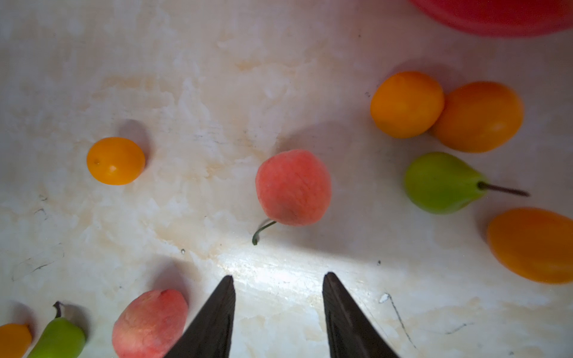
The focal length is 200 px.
If a cover slid in from the right edge of the image, would the peach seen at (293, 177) be hidden before or after the green pear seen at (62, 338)?
before
To push the green pear toward the peach, which side of the green pear does my hand go on, left or right, from the camera's view?
left
Switching sharp focus from the green pear to the peach, should the focus distance move nearer or farther?
nearer
To touch the peach, would the camera have to travel farther than the green pear is from it?
no
In top-left-origin pixel coordinates, would checking whether the y of the peach exceeds the y of the green pear return true?
no
